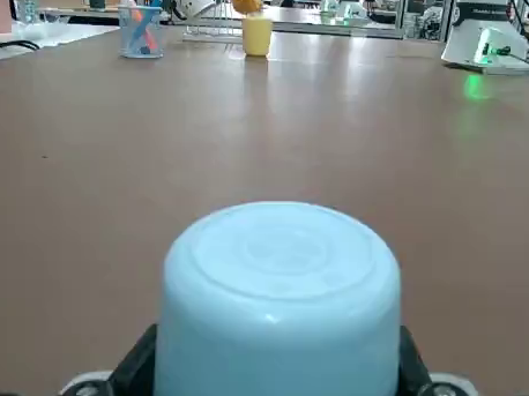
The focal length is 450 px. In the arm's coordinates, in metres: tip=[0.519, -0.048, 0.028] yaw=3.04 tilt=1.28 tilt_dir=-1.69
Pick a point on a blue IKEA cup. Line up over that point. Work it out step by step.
Blue IKEA cup: at (281, 314)
Going straight down, the gripper lands at: (281, 338)
Offset right in the picture ~ 0.002 m
Offset up in the picture ~ -0.048 m (measured parallel to the ground, though from here the point appears above the landing spot)
Picture right, in the arm's axes = (cos(yaw), sin(yaw)) = (cos(3.04), sin(3.04)) = (-0.995, 0.101)
Picture up, in the arm's axes = (-sin(yaw), cos(yaw)) = (-0.101, -0.995)
Move = offset right * picture right + offset up * picture up = 0.002 * (-0.995, 0.101) + (-0.048) * (-0.101, -0.995) = (0.003, 0.048) m
New position = tip + move = (0.519, -0.048) + (0.003, 0.048) = (0.522, 0.000) m
Distance to move = sqrt(0.003**2 + 0.048**2) = 0.048 m
Lined up before the move (within 0.02 m)? 0.048 >= 0.02, so no
